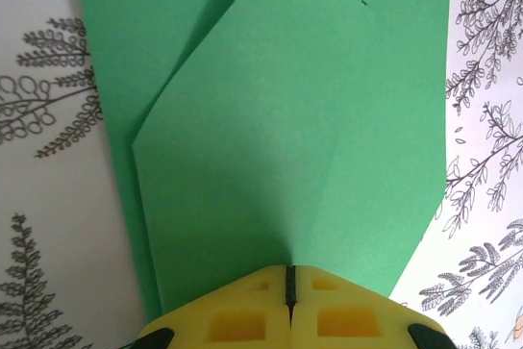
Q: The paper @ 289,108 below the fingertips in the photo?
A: No.
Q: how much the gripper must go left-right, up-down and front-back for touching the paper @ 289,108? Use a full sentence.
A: Seen from the gripper's frame, the fingertips reach the paper @ 289,108 by moving 0.0 inches left, 1.7 inches up and 0.4 inches forward.
